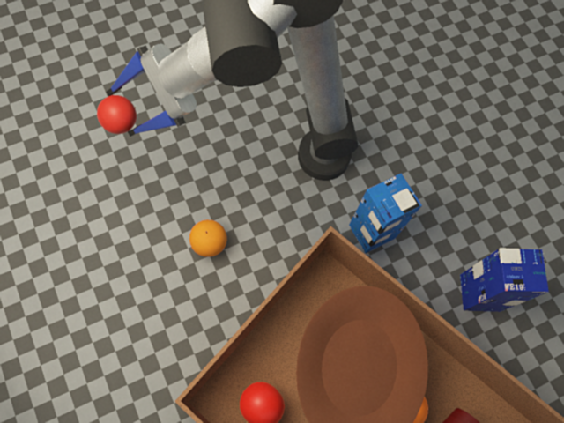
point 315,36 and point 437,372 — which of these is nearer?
point 315,36

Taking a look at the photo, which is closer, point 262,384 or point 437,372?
point 262,384

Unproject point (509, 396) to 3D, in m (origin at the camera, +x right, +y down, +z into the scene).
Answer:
(0.410, 0.332, 0.989)

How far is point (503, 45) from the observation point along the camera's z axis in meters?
1.306

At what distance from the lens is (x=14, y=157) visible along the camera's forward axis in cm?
114.7

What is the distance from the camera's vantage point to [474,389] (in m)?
1.029

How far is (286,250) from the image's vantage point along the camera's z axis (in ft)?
3.631

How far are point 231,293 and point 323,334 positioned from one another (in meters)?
0.259

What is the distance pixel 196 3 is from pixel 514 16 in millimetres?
767

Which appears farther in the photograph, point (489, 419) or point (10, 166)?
point (10, 166)

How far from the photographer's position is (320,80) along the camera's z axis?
83.5 centimetres

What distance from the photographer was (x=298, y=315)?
3.477 ft

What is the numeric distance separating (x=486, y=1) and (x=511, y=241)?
24.28 inches

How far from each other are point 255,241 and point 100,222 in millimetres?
313

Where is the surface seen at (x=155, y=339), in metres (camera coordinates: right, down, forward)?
(-0.238, 0.241, 1.035)

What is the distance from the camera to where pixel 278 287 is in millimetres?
958

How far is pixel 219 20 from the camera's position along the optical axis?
0.643m
